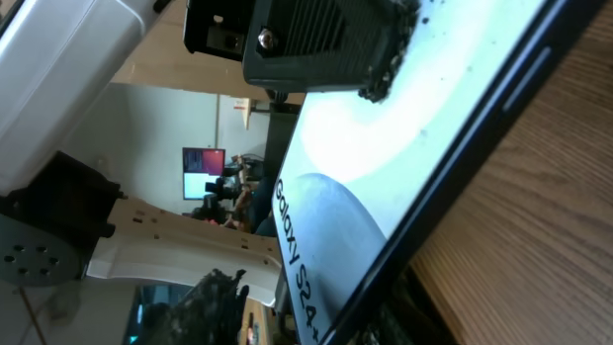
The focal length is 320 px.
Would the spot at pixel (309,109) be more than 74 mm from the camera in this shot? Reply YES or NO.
YES
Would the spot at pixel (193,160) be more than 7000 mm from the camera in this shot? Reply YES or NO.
NO
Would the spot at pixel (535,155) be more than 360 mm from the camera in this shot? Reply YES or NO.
NO
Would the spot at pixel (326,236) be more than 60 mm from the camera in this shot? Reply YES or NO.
YES
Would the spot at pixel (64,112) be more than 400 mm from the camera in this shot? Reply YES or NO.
NO
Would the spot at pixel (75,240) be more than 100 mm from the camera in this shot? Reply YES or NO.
YES
